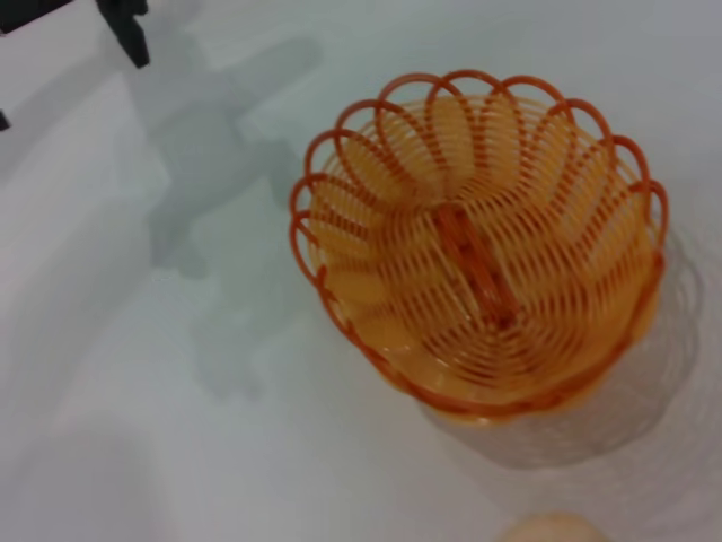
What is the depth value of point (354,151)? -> That's 12.7 inches.
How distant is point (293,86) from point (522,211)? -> Roughly 9.3 inches.
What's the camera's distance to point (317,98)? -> It's roughly 18.0 inches from the lens.
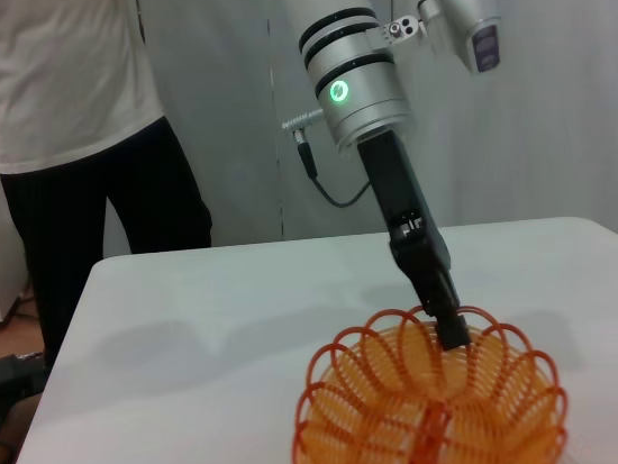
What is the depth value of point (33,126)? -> That's 43.0 inches.
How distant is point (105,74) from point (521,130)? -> Roughly 29.3 inches.
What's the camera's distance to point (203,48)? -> It's roughly 76.5 inches from the lens.
